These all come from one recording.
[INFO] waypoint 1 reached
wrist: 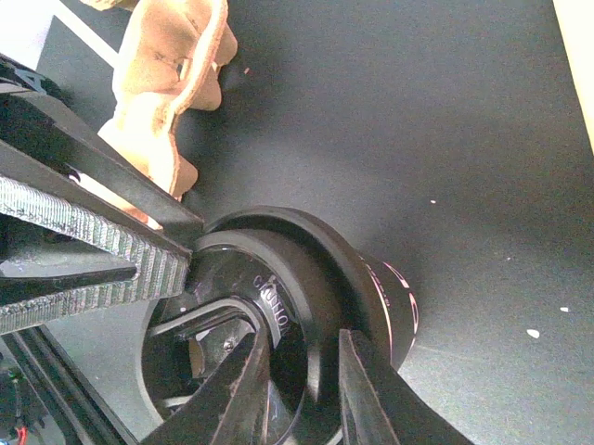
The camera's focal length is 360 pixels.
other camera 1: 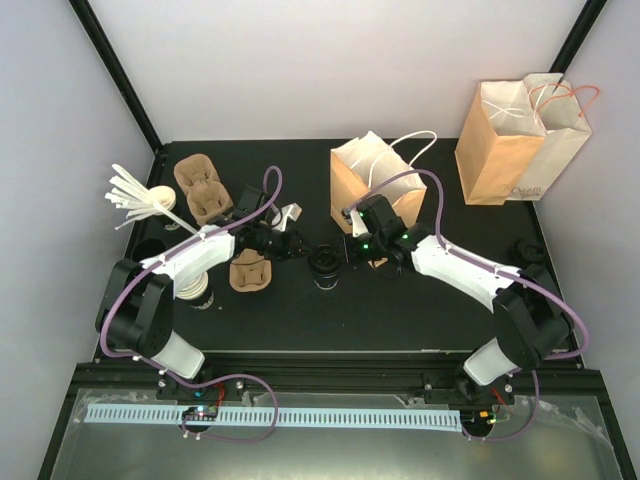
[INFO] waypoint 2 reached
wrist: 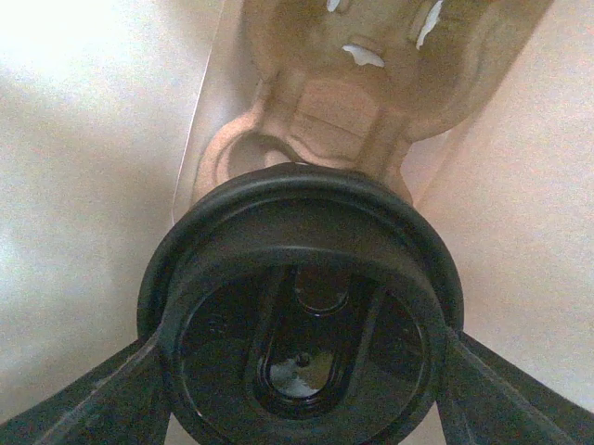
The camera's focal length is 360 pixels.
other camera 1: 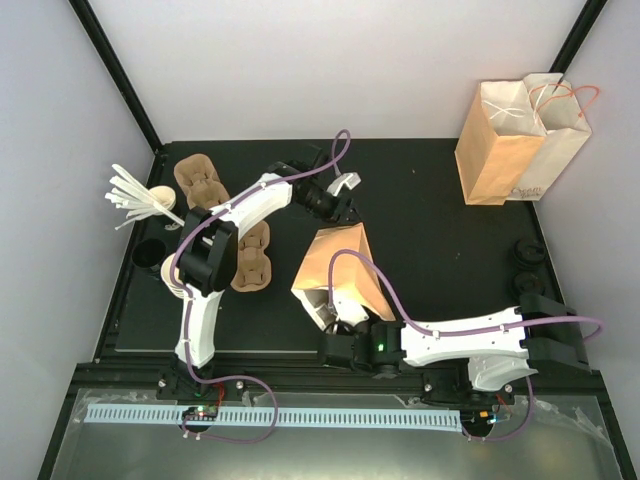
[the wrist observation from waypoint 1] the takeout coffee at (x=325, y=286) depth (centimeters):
9.7
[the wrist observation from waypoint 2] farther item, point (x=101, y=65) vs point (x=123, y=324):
point (x=101, y=65)
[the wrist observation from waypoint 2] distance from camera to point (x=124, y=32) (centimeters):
23.4
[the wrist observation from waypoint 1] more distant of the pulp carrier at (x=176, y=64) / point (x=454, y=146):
pulp carrier at (x=176, y=64)
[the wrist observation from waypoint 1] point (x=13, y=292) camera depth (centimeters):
10.5
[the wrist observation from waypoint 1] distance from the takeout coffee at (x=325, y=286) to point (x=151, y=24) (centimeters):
28.8
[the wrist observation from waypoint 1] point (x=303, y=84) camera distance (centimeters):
25.4
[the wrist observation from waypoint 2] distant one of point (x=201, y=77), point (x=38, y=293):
point (x=201, y=77)
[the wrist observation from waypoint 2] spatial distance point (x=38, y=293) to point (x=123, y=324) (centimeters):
4.1
